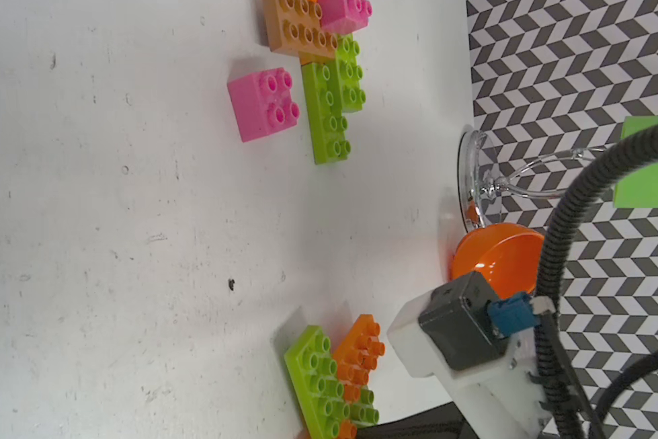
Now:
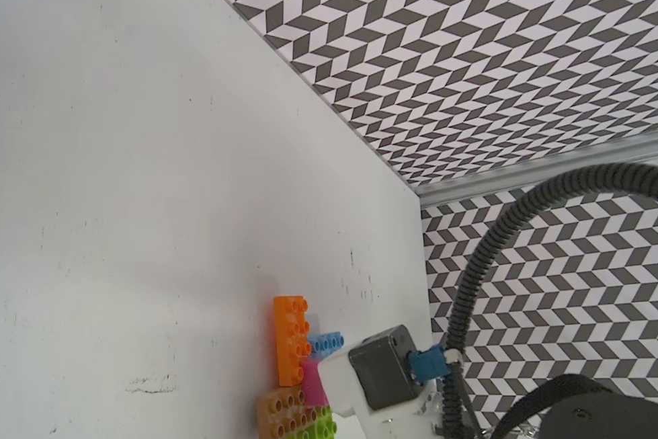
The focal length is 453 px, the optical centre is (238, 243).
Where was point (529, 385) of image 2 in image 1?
[579, 117]
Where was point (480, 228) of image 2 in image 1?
out of view
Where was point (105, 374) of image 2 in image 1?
out of view
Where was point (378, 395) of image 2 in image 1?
moved
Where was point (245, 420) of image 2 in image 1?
[252, 28]
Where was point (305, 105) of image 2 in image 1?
out of view
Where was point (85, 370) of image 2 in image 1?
out of view
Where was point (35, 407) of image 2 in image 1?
out of view
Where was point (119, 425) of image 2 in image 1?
out of view
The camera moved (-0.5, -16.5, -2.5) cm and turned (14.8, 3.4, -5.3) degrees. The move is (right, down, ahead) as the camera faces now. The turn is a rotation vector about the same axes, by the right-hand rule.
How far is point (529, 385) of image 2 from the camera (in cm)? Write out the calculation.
Match in image 1: (579, 117)
Lens distortion: small, but non-square pixels can throw off triangulation
Depth: about 73.2 cm
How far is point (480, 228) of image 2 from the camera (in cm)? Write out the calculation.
Match in image 1: out of view, so can't triangulate
Depth: about 79.8 cm
